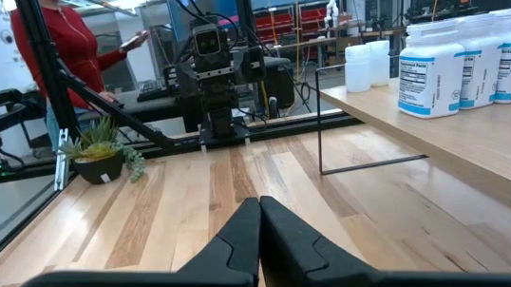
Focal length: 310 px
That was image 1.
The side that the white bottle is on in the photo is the right.
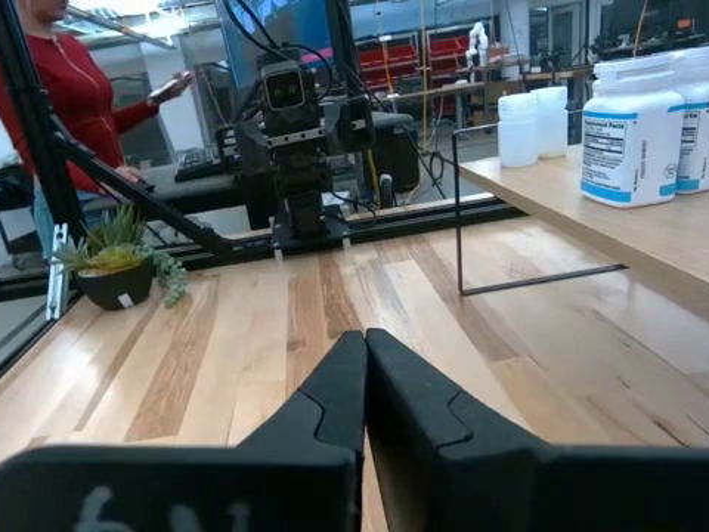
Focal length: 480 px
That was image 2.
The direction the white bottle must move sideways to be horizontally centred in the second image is left.
